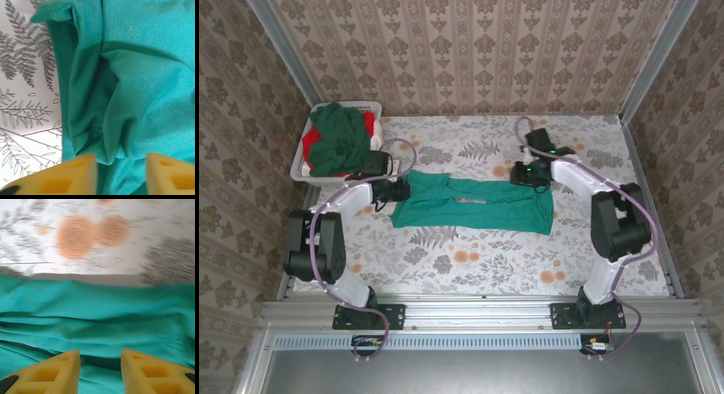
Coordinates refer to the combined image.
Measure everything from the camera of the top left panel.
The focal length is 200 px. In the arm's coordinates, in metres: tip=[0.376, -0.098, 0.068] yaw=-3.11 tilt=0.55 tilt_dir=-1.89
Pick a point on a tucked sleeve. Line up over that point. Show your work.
Tucked sleeve: pixel (80, 64)
Spot straight below the gripper: (113, 150)
Gap right in the image ≈ -0.018 m
Gap up in the image ≈ 0.053 m
Image right, in the arm's axes = (cos(yaw), sin(yaw)) = (cos(-3.11), sin(-3.11)) = (-1.000, -0.032)
Image up, in the arm's axes = (-sin(yaw), cos(yaw)) = (0.032, -1.000)
Move = gap right * image right + gap up * image up = -0.018 * (-1.000, -0.032) + 0.053 * (0.032, -1.000) = (0.020, -0.052) m
New position = tip + move = (0.376, -0.098) + (0.020, -0.052) = (0.396, -0.150) m
Distance to move = sqrt(0.020^2 + (-0.052)^2) = 0.056 m
Already lined up (within 0.02 m)? 0.056 >= 0.02, so no
